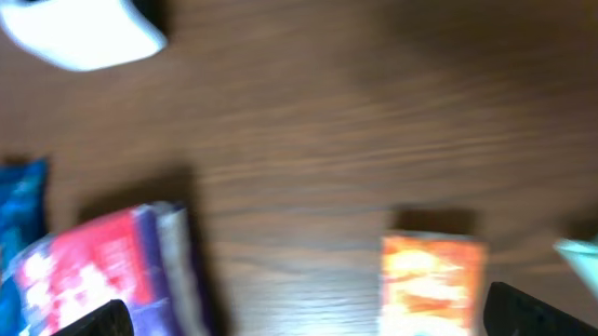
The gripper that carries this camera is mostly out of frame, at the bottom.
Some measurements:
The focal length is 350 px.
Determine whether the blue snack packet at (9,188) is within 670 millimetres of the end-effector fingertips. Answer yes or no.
Yes

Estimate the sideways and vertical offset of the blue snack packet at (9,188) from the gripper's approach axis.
242 millimetres left, 46 millimetres down

